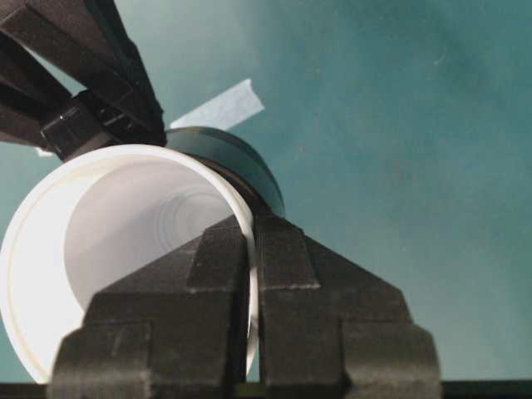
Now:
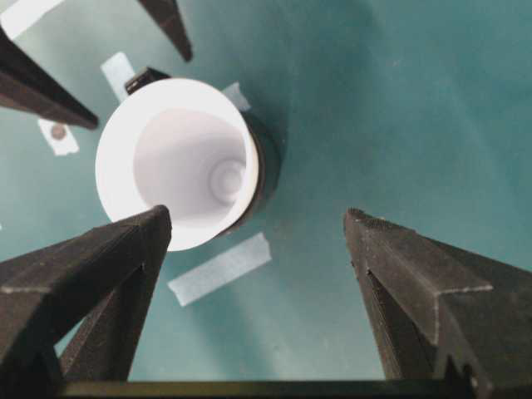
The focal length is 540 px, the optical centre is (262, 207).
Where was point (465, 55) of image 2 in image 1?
out of view
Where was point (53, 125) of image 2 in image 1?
hidden
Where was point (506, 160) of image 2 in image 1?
out of view
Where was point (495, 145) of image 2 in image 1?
out of view
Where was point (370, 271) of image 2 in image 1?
on the gripper
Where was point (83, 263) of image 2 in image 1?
on the gripper
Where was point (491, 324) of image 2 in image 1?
on the gripper
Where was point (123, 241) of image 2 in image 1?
on the gripper
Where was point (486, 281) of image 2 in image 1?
on the gripper
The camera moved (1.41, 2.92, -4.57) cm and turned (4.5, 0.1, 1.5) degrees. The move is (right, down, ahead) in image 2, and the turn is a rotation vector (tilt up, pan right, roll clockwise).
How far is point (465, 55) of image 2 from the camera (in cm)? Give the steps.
In image 1: out of view, so can't triangulate
Depth ≈ 29.0 cm
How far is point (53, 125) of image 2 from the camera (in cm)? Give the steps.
In image 1: hidden, so can't triangulate
Depth ≈ 31.6 cm
